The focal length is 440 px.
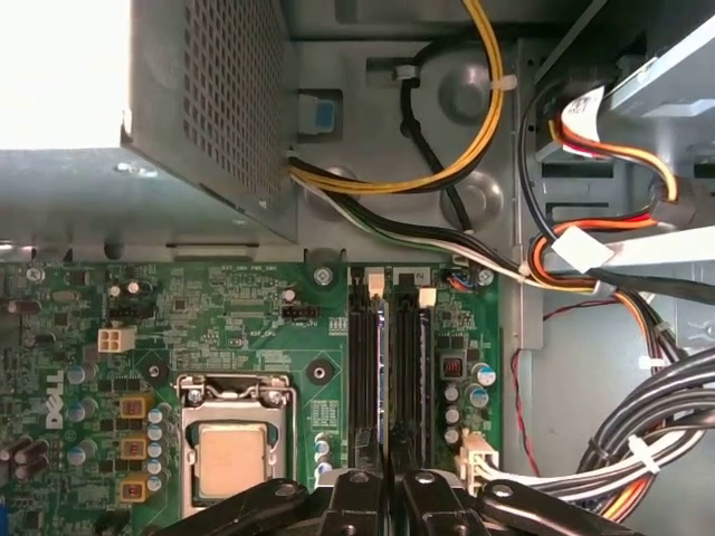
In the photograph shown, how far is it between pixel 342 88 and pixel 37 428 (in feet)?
0.695

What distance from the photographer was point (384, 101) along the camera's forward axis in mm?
212

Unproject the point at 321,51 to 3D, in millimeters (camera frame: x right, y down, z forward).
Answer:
(-17, -108, 213)

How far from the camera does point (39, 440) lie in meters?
0.198

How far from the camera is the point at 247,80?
0.396ft

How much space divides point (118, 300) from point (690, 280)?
0.720ft

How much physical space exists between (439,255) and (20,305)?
0.623ft

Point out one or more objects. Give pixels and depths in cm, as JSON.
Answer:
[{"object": "processor socket", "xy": [234, 458], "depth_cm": 19.2}]

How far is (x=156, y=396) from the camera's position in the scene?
198 millimetres

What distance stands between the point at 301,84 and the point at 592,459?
0.656 feet

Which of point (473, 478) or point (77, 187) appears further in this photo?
point (473, 478)

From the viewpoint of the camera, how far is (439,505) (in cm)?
9.1

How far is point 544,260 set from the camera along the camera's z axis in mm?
176

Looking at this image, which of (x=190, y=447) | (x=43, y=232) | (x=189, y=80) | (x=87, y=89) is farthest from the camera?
(x=190, y=447)

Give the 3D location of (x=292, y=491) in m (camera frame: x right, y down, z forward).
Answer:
(-0.014, 0.048, 0.097)

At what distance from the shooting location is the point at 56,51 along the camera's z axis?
0.058m

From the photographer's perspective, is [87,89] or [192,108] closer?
[87,89]

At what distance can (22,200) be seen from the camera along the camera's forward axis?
9.9cm
